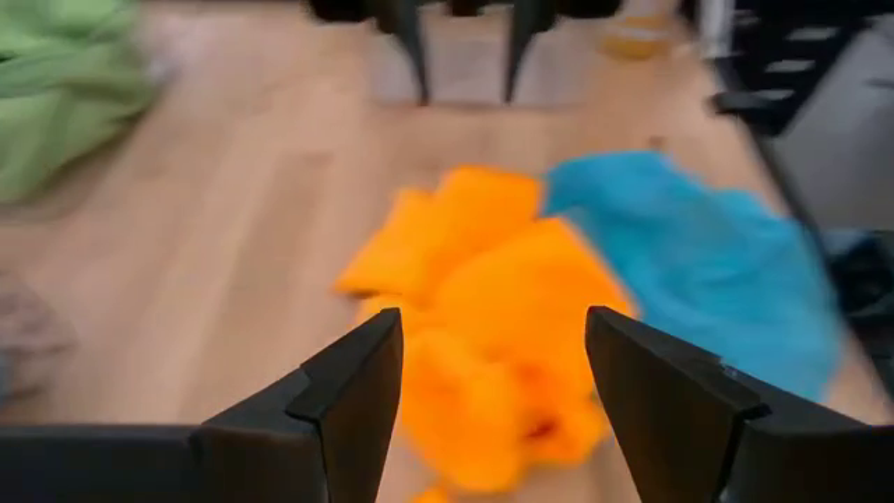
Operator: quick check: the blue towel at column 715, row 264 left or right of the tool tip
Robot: right
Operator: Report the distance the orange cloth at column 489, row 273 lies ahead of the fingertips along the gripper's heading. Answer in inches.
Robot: approximately 5.6 inches
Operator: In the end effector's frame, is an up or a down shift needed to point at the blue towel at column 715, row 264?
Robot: down
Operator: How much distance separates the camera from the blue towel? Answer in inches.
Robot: approximately 11.4 inches
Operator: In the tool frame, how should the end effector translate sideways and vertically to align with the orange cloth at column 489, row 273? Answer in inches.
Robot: right by 0.4 inches; down by 1.6 inches
